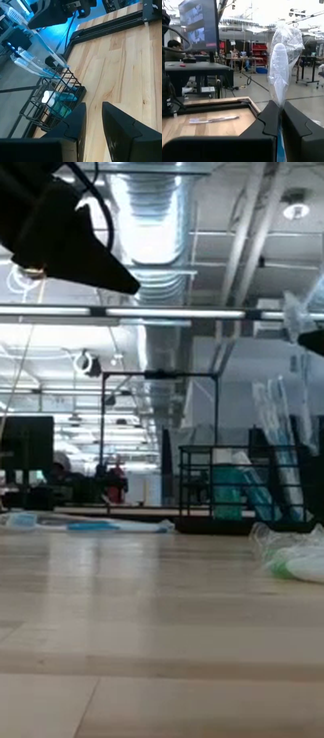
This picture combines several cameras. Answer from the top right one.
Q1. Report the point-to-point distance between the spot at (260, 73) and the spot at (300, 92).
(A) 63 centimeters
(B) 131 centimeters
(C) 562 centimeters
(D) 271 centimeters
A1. (D)

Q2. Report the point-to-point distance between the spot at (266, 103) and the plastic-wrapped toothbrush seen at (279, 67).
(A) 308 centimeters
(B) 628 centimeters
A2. (A)

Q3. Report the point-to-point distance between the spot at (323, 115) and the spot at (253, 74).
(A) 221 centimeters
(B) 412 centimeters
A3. (B)

